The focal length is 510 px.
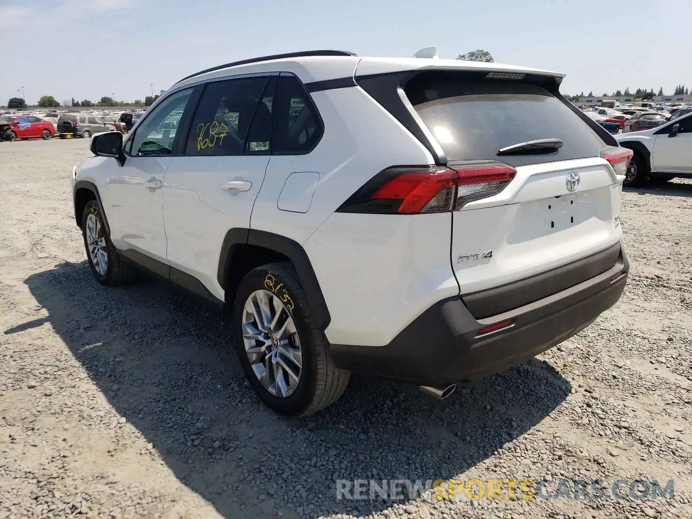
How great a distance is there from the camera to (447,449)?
2607 millimetres

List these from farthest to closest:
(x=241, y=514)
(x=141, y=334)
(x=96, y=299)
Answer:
(x=96, y=299)
(x=141, y=334)
(x=241, y=514)

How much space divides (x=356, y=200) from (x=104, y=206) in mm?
3259

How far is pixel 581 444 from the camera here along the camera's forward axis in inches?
104

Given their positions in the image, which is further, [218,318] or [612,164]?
[218,318]

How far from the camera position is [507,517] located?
2186 mm

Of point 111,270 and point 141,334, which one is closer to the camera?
point 141,334

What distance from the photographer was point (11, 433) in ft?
9.11

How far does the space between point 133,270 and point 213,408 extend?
244 cm

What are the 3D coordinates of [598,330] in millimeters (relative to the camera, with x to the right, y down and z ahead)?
(1931, 541, 3898)

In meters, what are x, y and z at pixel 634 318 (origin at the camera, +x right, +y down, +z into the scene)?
(2.32, 0.47, 4.10)

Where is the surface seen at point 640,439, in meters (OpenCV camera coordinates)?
(1.53, 0.94, 2.65)

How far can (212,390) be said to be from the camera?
3170 millimetres

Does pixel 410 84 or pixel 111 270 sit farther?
pixel 111 270

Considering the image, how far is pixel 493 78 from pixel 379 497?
2107 mm

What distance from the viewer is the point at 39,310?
14.6 feet

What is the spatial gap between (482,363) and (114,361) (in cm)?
259

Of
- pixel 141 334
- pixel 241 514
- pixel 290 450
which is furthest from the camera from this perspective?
pixel 141 334

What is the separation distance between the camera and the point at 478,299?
2.14 meters

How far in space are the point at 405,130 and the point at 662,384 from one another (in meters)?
2.38

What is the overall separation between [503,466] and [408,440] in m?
0.49

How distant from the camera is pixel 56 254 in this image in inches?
243

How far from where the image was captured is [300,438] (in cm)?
270
